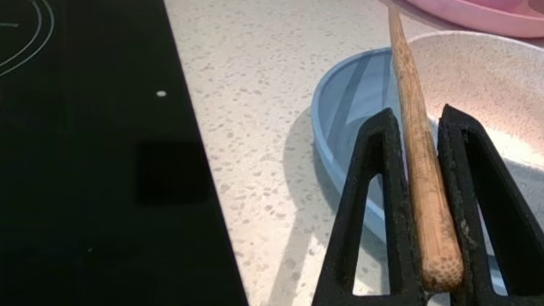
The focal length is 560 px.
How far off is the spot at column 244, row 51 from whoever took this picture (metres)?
About 0.359 metres

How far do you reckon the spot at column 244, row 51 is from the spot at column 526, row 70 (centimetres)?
About 17.4 centimetres

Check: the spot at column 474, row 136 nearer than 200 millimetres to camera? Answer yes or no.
Yes

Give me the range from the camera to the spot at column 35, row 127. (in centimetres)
About 25.3 centimetres

